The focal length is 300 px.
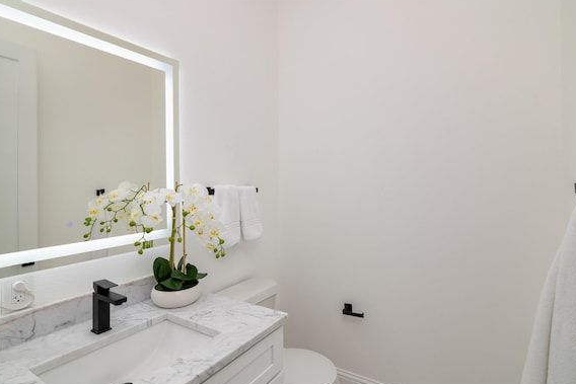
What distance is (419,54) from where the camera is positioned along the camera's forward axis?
151 centimetres

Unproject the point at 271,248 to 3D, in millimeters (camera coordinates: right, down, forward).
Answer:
(-104, 363, 1929)

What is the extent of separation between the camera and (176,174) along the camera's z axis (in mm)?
1313

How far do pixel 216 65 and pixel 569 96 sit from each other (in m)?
1.52

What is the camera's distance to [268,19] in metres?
1.90

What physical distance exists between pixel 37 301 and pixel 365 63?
1.75m

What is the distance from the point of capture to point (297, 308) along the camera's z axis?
76.1 inches

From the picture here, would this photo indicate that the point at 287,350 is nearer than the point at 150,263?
No

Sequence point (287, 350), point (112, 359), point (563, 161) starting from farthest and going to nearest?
point (287, 350)
point (563, 161)
point (112, 359)

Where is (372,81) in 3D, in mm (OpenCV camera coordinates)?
(467, -607, 1646)

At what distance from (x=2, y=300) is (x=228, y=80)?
1255mm

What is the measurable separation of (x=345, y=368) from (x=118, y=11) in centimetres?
205

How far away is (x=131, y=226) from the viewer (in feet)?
3.56

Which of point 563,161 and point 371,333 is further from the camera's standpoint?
point 371,333

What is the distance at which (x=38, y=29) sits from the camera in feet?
3.24

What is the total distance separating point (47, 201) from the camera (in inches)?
39.8

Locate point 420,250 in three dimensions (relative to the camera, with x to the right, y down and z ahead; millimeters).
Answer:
(684, 303, 1534)

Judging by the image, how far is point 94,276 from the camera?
1.08 meters

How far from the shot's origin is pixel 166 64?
1.30 m

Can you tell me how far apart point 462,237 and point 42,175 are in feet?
5.64

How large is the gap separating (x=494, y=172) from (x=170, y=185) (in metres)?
1.45

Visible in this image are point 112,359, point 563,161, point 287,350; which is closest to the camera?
point 112,359

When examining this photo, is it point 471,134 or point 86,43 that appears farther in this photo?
point 471,134
